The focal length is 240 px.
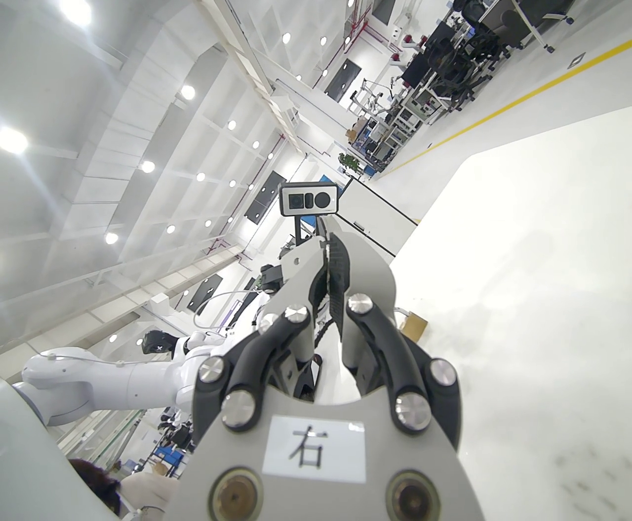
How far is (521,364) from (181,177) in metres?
5.062

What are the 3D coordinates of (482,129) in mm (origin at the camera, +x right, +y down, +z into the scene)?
(1716, -1249, 2514)

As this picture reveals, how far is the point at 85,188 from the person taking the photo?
2804mm

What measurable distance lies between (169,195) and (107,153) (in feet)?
4.778

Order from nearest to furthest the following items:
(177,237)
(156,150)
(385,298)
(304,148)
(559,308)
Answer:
1. (385,298)
2. (559,308)
3. (156,150)
4. (177,237)
5. (304,148)

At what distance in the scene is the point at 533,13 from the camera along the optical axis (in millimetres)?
2007

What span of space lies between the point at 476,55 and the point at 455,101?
64.5 cm

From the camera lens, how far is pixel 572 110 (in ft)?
4.491

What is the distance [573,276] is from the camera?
8.11 inches

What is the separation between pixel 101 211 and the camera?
3.187m

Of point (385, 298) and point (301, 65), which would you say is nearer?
point (385, 298)

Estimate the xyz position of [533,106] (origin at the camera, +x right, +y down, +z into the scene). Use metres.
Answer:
(1.699, -1.124, 1.841)

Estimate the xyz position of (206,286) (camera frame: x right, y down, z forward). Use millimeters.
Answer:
(-2903, 1035, 5817)

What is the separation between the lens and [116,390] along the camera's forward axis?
16.69 inches

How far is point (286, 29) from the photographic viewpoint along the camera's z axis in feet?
13.479

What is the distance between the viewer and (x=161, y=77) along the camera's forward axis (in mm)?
2841

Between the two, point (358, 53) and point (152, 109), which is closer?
point (152, 109)

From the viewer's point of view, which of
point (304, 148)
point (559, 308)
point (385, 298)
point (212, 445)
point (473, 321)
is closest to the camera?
point (212, 445)

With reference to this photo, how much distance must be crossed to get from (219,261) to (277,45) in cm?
480.5

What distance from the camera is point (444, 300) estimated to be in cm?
35.5

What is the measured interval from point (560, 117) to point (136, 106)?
164.85 inches

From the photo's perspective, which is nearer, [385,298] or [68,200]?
[385,298]

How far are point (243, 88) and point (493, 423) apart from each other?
5.362 meters
